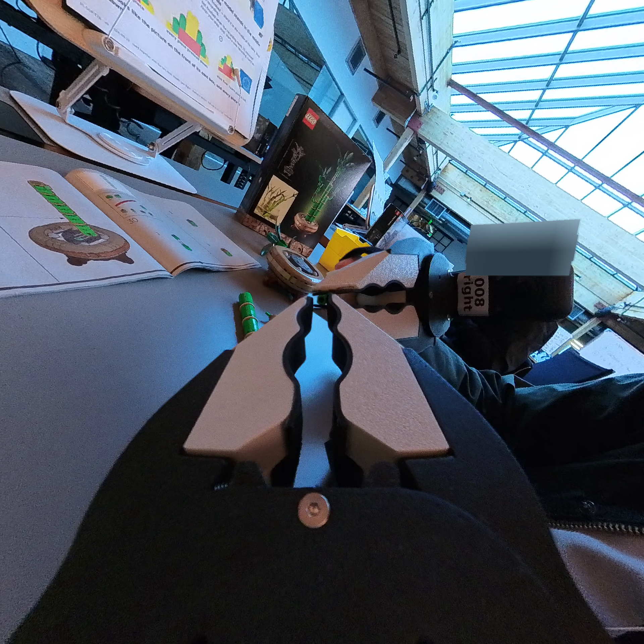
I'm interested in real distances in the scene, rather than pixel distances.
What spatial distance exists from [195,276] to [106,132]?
39.5 centimetres

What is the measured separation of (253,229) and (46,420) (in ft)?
1.71

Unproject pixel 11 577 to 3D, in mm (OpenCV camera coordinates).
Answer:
(-116, 95, 101)

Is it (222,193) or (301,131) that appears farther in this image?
(222,193)

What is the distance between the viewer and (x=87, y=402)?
158mm

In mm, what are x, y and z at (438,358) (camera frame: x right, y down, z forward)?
(151, 47, 349)

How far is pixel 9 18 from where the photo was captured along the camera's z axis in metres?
0.98

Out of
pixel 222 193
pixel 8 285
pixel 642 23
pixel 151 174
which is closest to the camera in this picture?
pixel 8 285

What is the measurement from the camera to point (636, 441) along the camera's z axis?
0.902 feet

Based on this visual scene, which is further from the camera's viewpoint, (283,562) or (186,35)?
(186,35)

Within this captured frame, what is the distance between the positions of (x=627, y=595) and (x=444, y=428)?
27.3 cm

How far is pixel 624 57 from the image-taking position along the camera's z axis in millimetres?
4055

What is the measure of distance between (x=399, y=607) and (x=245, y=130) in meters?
0.64

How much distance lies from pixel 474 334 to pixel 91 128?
1.12 metres

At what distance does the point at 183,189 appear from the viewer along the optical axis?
1.692ft

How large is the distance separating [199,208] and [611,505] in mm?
668

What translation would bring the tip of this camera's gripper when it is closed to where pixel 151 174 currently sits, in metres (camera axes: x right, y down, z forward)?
(-0.296, -0.242, 0.318)

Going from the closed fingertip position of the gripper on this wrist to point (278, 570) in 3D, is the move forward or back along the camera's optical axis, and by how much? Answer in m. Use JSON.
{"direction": "back", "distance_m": 0.110}

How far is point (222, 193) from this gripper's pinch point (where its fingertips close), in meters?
0.66

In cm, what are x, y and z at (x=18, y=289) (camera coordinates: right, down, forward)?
(-20.4, -2.2, 18.2)

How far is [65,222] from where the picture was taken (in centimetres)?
25.4

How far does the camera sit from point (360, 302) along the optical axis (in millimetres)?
231

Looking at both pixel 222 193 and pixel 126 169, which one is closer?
pixel 126 169

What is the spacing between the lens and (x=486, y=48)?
4824 millimetres

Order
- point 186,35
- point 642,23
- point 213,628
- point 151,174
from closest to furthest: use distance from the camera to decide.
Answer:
1. point 213,628
2. point 186,35
3. point 151,174
4. point 642,23

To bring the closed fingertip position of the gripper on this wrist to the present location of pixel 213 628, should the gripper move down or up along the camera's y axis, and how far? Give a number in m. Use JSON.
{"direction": "down", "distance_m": 0.058}

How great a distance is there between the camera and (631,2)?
3.47 meters
